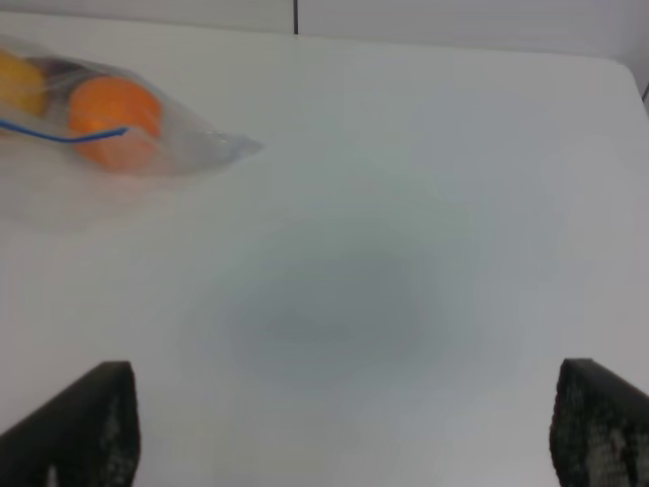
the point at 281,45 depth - 62.0 centimetres.
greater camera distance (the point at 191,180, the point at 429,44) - The point at 429,44.
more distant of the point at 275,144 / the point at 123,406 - The point at 275,144.
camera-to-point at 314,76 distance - 58.6 centimetres.
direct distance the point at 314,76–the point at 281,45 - 6.3 centimetres.
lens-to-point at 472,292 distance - 42.8 centimetres.
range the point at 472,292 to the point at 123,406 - 33.8 centimetres.
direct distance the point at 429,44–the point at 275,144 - 21.8 centimetres.
